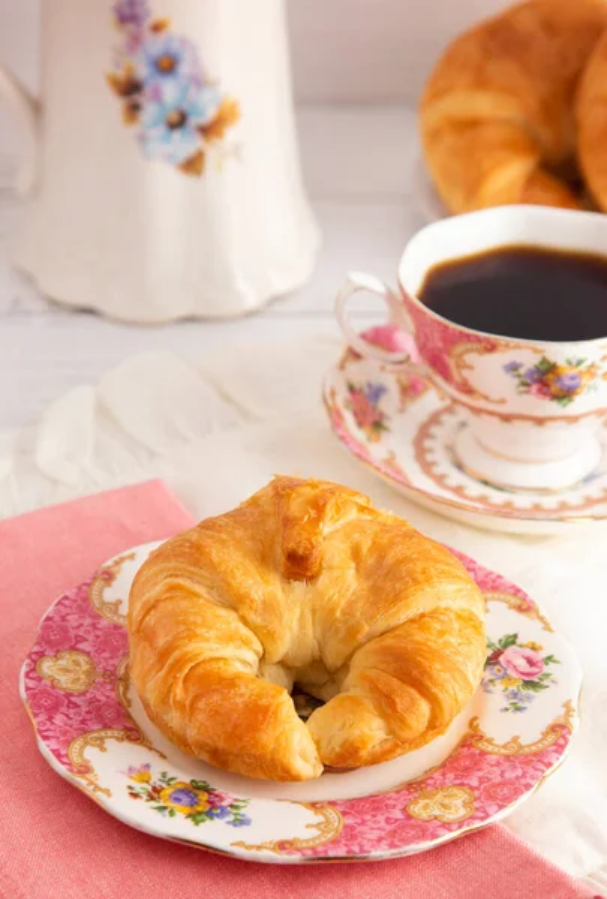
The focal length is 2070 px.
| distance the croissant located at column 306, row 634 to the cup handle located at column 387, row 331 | 23.4 centimetres |
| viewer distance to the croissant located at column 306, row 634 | 59.6 centimetres |
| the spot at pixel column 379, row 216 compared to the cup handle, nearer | the cup handle |
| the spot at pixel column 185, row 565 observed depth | 59.9 centimetres |
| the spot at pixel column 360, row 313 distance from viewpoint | 89.2 centimetres |
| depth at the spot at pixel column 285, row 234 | 88.1 centimetres |
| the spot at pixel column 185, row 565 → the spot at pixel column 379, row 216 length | 42.1 centimetres |
